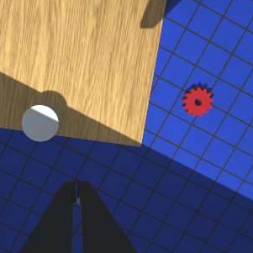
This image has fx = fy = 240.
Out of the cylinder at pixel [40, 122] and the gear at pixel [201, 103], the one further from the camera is the gear.
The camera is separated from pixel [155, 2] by 26.8 centimetres.
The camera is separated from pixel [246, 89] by 30.8 centimetres.
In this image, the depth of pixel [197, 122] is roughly 30.5 centimetres.
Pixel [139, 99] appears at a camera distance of 28.7 centimetres.
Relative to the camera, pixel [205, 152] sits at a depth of 31.5 centimetres.
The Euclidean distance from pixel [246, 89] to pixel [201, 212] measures 16.3 centimetres.
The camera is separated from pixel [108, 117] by 28.4 centimetres.
